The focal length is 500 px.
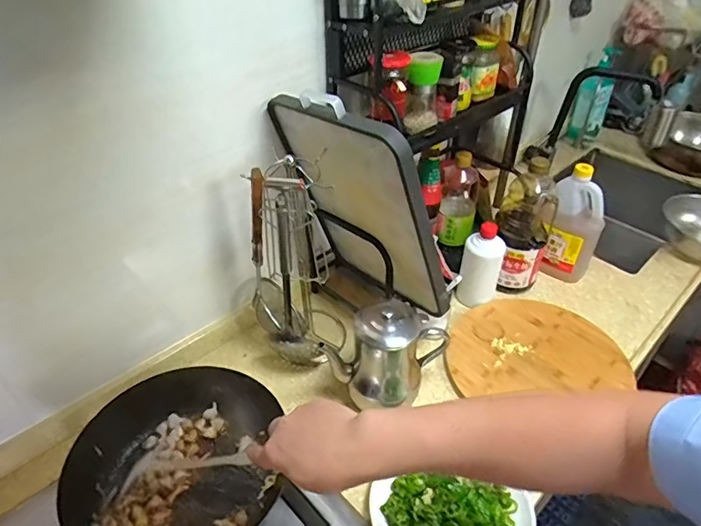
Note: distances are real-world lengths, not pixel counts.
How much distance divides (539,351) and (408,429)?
57.0 cm

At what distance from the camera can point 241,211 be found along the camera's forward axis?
2.721ft

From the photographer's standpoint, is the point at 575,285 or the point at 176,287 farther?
the point at 575,285

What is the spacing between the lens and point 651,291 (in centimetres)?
106.3

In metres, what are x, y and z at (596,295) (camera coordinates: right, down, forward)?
(0.525, 0.069, 1.061)

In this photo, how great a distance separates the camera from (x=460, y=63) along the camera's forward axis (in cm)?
85.5

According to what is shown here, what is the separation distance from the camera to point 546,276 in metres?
1.103

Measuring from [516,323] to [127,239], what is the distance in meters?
0.744

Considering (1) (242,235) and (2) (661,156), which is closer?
(1) (242,235)

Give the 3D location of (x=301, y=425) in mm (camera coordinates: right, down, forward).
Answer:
(-48, 158, 483)

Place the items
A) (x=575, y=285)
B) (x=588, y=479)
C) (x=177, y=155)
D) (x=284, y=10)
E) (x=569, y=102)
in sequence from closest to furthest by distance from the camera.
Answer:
1. (x=588, y=479)
2. (x=284, y=10)
3. (x=177, y=155)
4. (x=575, y=285)
5. (x=569, y=102)

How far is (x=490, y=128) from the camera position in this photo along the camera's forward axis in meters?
1.115

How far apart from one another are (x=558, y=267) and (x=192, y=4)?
864 millimetres

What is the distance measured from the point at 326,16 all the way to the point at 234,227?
14.39 inches

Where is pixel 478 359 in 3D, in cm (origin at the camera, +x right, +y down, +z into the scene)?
(23.3, 17.4, 90.2)

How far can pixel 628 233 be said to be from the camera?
5.127 feet

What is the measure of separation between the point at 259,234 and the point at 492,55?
57.6 centimetres

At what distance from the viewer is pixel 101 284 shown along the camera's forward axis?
89.4cm

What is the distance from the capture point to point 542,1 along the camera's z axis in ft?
3.234

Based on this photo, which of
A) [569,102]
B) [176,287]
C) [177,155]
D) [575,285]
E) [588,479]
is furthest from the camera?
[569,102]

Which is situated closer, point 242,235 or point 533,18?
point 242,235

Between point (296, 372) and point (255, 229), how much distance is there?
0.957ft

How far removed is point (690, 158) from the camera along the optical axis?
1.414m
